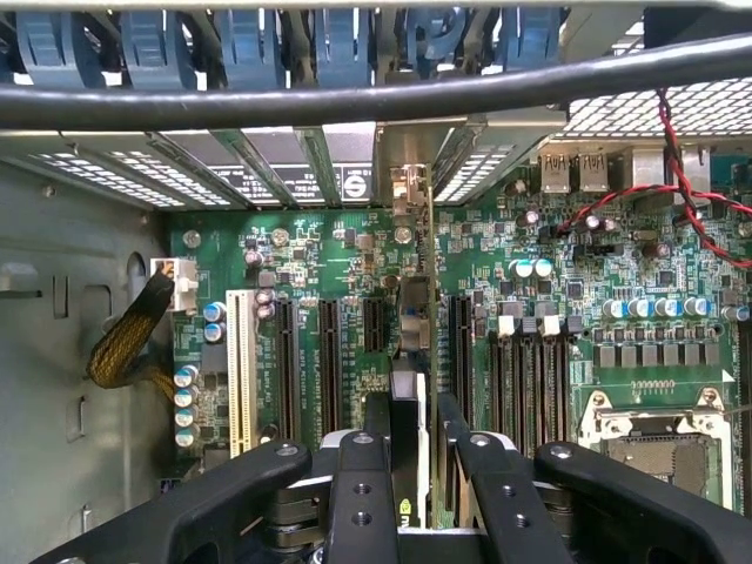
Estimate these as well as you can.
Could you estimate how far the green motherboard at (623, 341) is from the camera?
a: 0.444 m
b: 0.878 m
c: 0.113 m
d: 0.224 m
d
